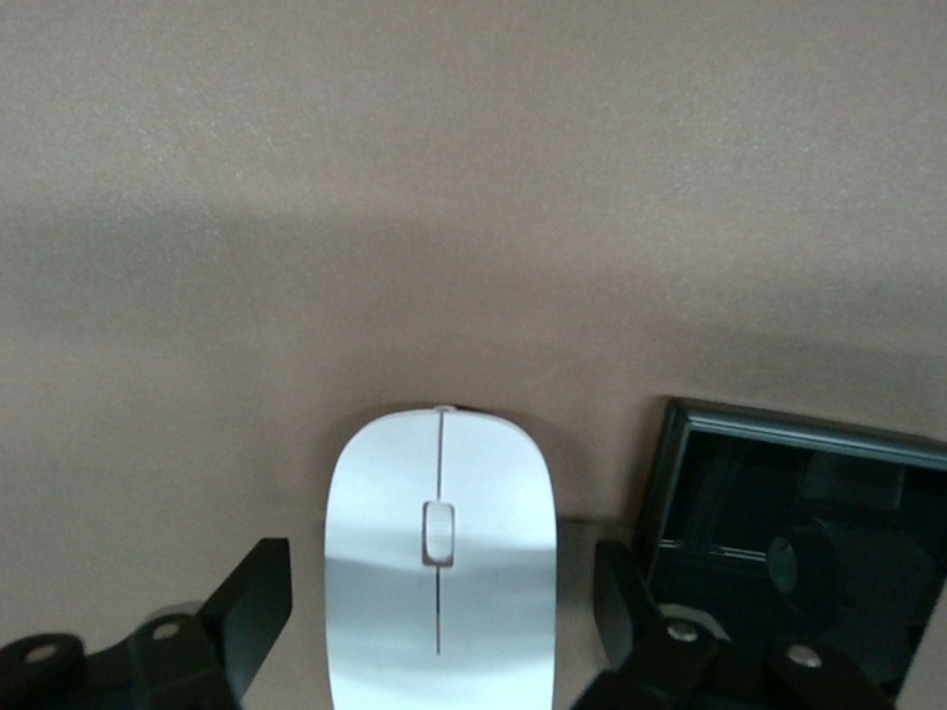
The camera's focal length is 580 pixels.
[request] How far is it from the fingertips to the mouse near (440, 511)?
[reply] 42 mm.
